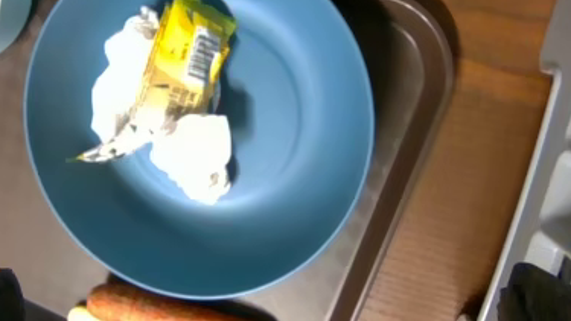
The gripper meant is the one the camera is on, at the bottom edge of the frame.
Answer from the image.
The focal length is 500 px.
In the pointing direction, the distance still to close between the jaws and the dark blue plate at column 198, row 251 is 17.9 cm.
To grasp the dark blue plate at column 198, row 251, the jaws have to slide left.
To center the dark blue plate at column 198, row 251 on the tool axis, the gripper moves 3.5 cm left and 12.8 cm down.
